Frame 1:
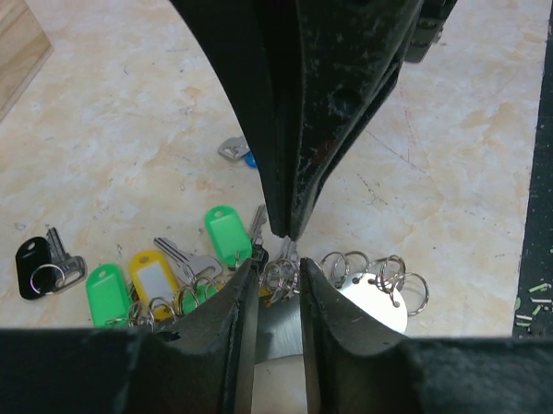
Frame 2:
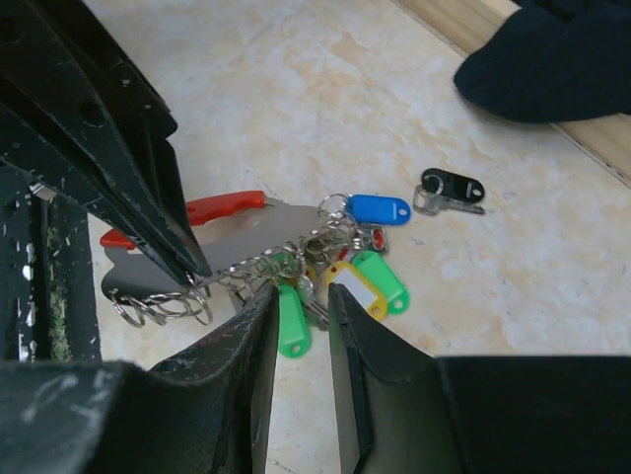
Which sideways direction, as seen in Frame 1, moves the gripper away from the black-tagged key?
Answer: right
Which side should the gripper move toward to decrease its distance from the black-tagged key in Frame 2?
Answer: right
